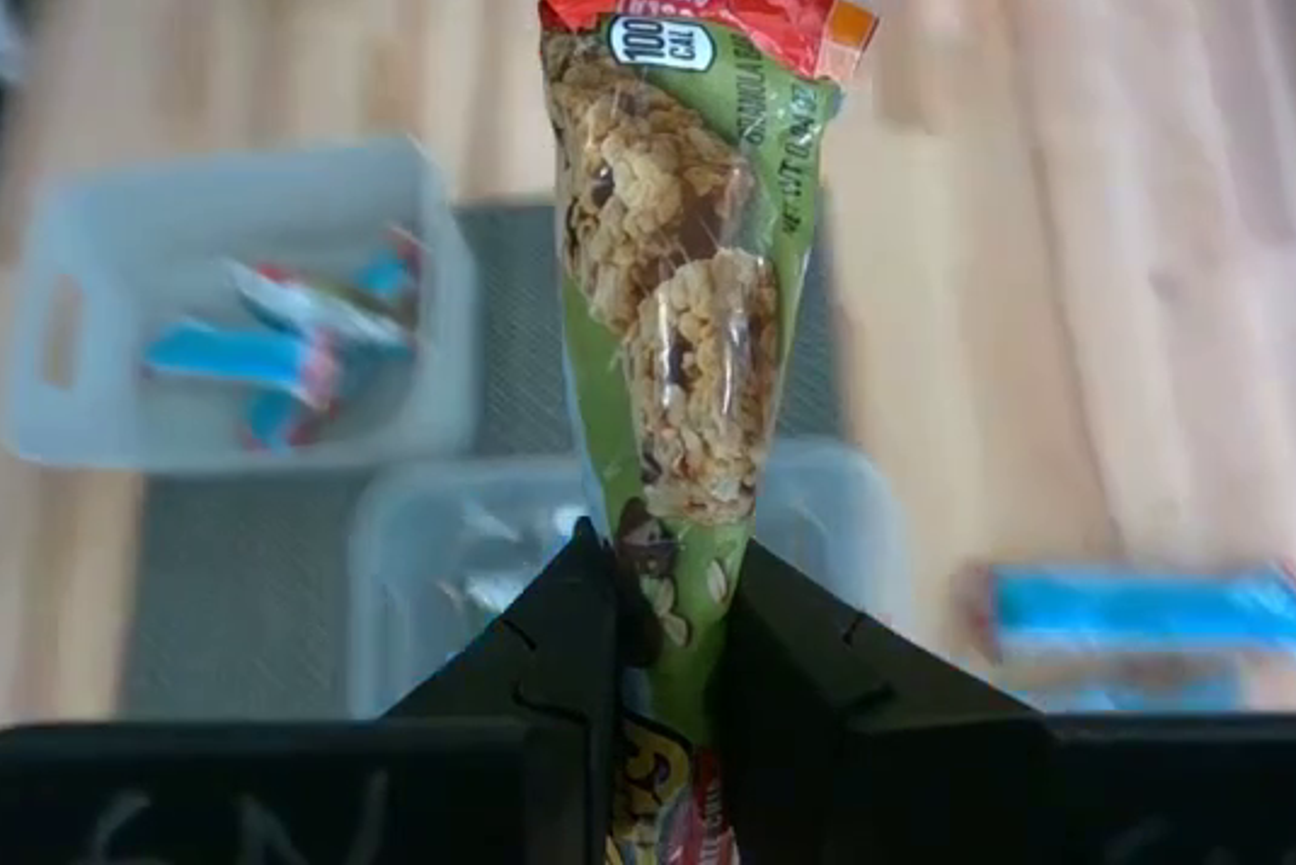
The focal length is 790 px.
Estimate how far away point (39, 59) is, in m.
0.496
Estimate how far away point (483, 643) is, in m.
0.070
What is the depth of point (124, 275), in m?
0.401
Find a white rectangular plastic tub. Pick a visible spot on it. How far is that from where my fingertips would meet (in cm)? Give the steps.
Where the fingertips would meet: pixel (672, 558), depth ≈ 10.9 cm
White rectangular plastic tub: pixel (134, 233), depth ≈ 39.1 cm
Ahead = object depth - fingertip depth = 39.1 - 10.9 = 28.2 cm
Right of the fingertips ≈ -24.0 cm
Down from the fingertips ≈ -11.3 cm
Distance = √(ahead² + right² + down²) = √(28.2² + (-24.0)² + (-11.3)²) = 38.7 cm
